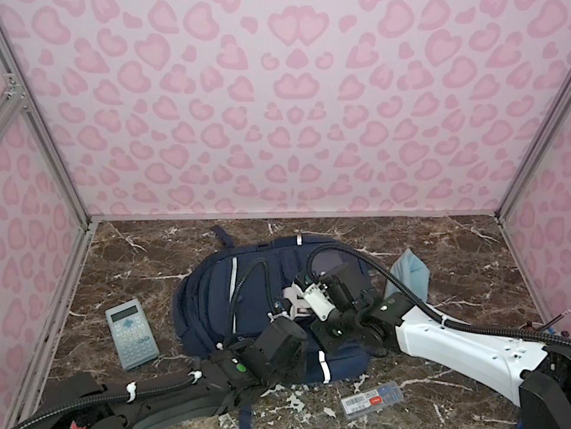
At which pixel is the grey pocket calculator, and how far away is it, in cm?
(135, 343), 97.0 cm
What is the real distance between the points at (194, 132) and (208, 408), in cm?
70.3
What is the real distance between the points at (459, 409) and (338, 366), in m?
0.265
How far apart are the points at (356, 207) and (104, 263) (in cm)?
70.3
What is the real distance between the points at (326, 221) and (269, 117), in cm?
33.3
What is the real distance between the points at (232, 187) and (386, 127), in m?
0.426
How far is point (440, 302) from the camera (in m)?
1.049
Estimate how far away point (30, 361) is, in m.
1.016
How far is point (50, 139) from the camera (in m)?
1.053
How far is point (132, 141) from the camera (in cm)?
108.2
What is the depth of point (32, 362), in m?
1.014
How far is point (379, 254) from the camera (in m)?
1.141
